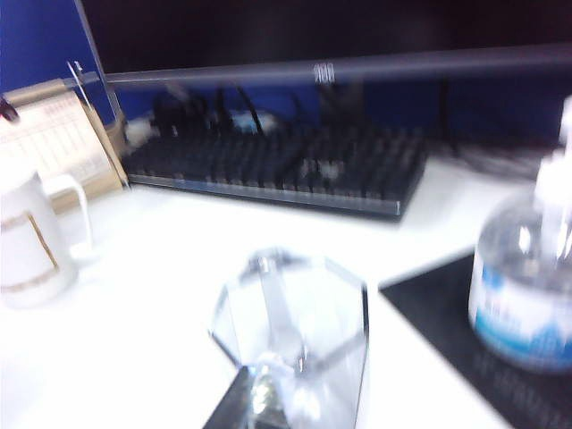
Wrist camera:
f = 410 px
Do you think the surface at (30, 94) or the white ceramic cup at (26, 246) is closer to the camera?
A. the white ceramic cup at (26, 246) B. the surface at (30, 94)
A.
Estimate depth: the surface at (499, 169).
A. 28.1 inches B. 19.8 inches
B.
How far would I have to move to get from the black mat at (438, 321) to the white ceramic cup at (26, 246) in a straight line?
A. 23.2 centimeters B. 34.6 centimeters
B.
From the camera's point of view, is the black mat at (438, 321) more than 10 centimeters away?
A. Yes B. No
A.
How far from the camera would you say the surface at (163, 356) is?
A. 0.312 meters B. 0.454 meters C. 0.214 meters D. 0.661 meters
A.
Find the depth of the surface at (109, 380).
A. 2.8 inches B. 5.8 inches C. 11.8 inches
C.
